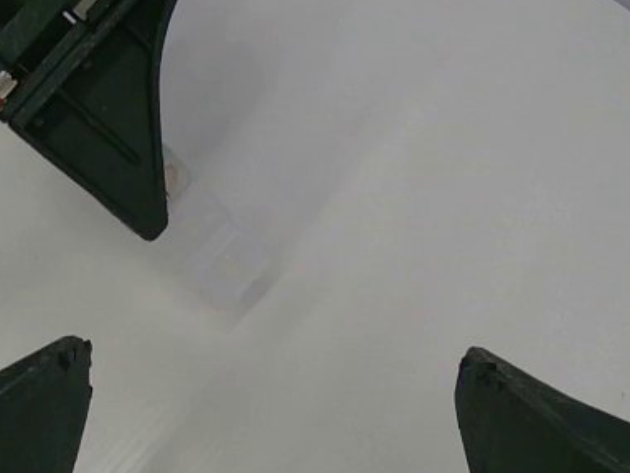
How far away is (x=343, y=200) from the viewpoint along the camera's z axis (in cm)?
42.0

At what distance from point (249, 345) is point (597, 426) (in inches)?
11.42

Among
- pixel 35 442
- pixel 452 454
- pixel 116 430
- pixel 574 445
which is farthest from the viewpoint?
pixel 452 454

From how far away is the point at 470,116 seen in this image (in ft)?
1.527

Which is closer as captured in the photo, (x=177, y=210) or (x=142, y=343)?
(x=142, y=343)

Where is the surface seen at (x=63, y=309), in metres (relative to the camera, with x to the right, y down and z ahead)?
(-0.144, 0.041, 0.359)

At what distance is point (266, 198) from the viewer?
410 mm

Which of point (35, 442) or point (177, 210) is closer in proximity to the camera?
point (35, 442)

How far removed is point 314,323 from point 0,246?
0.189m

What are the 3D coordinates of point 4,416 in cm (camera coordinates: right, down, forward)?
(-5.2, 3.0, 10.3)

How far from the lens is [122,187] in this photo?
280 millimetres

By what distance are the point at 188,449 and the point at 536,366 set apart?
0.217 meters

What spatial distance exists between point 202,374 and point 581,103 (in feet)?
1.111

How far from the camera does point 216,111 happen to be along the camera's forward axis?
428 millimetres

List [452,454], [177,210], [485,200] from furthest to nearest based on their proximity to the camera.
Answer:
[485,200], [177,210], [452,454]

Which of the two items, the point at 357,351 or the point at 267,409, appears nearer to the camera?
the point at 267,409

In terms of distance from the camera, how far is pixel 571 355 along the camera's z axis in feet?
1.340

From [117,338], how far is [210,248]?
0.249 ft

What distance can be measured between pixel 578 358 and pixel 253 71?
28.3 cm

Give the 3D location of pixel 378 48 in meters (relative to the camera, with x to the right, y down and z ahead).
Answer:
(0.045, -0.133, 0.473)

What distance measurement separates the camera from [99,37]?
24.7cm

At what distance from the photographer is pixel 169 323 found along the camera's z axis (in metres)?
0.367

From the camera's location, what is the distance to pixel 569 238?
442 mm
